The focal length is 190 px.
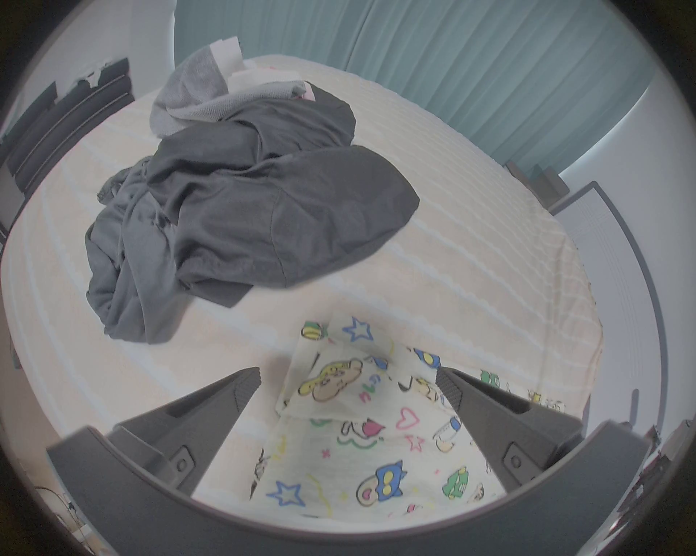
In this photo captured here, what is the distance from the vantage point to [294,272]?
0.145 meters

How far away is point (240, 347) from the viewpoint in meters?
0.141

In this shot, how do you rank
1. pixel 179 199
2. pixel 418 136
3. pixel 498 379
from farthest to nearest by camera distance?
pixel 418 136, pixel 498 379, pixel 179 199

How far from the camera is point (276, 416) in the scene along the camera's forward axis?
0.129 m

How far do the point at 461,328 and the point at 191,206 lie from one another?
0.306m

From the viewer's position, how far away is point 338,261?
0.591 ft

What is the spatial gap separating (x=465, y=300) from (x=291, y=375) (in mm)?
245

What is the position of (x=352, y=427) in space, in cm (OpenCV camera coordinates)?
(0.5, 12.8, 13.5)

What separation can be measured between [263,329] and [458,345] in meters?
0.225

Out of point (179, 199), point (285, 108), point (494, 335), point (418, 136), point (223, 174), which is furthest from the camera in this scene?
point (418, 136)

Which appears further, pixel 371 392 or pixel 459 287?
pixel 459 287

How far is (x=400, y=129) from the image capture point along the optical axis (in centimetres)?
43.8

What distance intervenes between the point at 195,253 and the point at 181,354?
0.298 ft

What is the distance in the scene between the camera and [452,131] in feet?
2.285

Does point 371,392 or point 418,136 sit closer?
point 371,392

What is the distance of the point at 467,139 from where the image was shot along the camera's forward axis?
0.741m

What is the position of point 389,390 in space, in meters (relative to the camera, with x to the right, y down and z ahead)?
(0.037, 0.100, 0.149)

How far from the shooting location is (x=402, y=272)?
22.2 cm

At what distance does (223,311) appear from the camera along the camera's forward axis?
147mm

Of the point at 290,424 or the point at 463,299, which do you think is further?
the point at 463,299

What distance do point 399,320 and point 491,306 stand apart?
0.628 ft

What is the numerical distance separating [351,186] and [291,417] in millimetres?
230

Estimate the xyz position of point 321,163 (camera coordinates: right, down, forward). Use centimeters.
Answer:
(-2.6, -11.6, 17.2)
